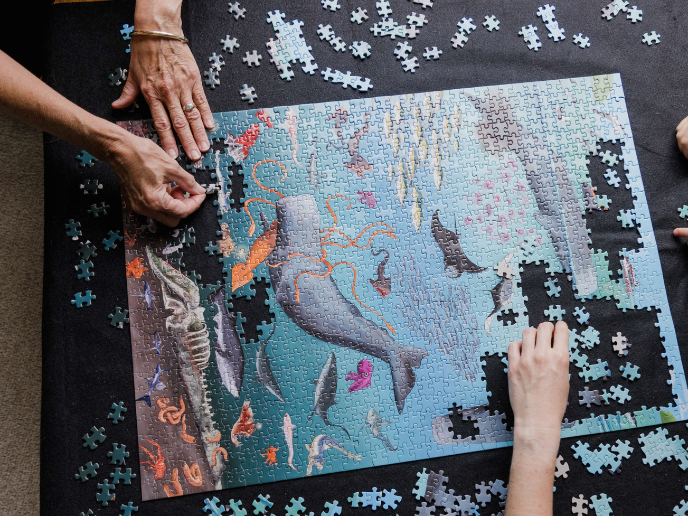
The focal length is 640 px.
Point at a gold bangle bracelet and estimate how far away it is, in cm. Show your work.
Location: (159, 35)
Edges: (132, 31), (188, 40)
Span in the image = √((188 - 132)² + (40 - 31)²) = 57 px
Real span ≈ 6.5 cm
Depth = focal length · real span / span in the image = 640 · 6.5 / 57 = 73.0 cm
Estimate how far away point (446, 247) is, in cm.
73.5
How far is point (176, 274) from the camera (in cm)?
72.0
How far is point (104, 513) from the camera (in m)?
0.681
